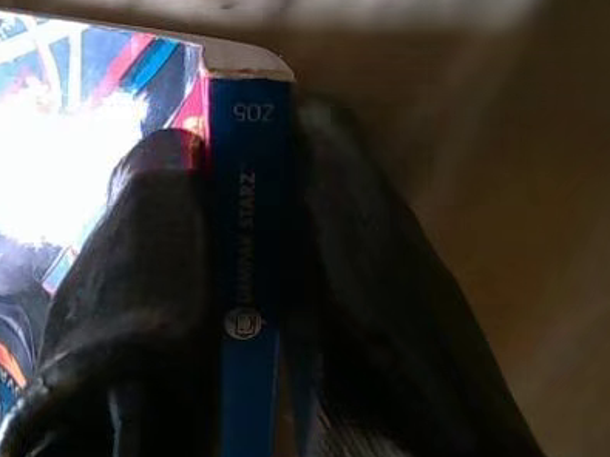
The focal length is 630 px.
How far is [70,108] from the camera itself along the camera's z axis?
0.127 metres

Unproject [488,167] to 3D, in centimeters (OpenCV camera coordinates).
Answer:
(2.5, -0.9, 8.9)

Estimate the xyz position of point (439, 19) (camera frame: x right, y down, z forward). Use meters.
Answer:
(0.018, -0.029, 0.085)

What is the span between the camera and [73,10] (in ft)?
0.411

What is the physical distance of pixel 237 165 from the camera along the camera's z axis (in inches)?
3.24

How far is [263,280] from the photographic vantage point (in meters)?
0.086

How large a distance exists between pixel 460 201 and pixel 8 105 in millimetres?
108

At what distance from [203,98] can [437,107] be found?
1.32 inches

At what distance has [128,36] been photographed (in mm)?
112

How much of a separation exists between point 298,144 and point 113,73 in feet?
0.181

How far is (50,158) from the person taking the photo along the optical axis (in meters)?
0.133

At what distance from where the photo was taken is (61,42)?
0.126 meters

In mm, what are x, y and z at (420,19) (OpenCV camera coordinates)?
(16, -29, 86)

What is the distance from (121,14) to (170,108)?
0.082ft

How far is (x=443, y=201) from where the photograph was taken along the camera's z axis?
9.2 cm

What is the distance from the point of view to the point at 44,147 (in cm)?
13.3
